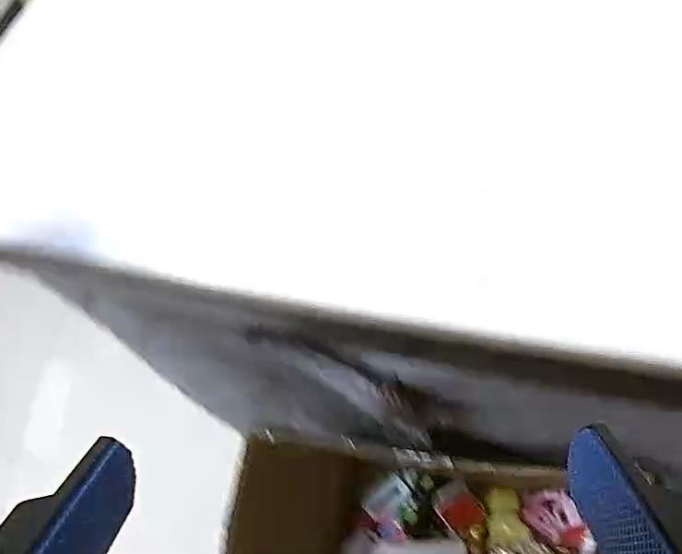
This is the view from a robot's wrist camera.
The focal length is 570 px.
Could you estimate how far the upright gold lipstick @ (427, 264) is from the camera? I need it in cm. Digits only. Not visible
Please give distance of the spot at pixel (673, 82) from the table @ (486, 125). I need it in cm. Digits only. 7.3
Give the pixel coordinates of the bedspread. Not in frame
